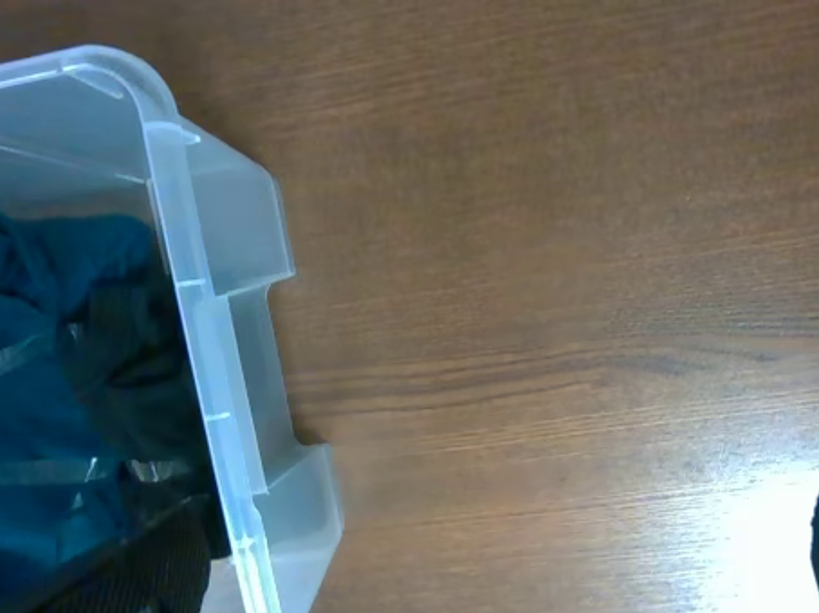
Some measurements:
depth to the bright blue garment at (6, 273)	10.7 inches
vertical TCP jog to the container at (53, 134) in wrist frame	1.6 inches up
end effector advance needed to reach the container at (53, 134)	7.6 inches
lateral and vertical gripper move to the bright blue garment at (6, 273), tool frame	8.9 inches left, then 0.8 inches down
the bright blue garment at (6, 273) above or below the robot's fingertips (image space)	above
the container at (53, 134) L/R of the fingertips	left
